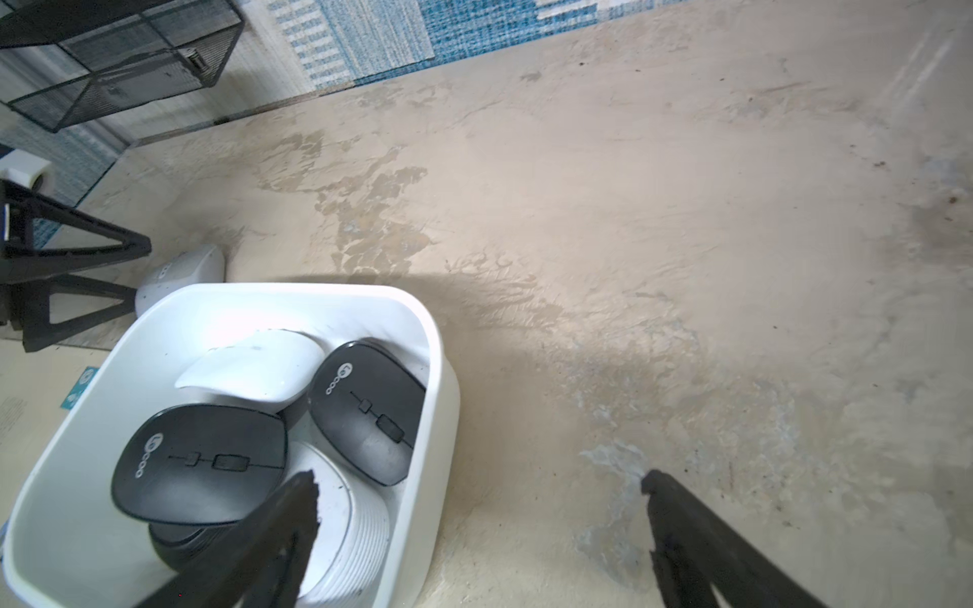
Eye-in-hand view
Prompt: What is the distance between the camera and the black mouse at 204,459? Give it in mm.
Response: 184mm.

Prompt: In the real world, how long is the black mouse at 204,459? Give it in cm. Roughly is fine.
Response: 9cm.

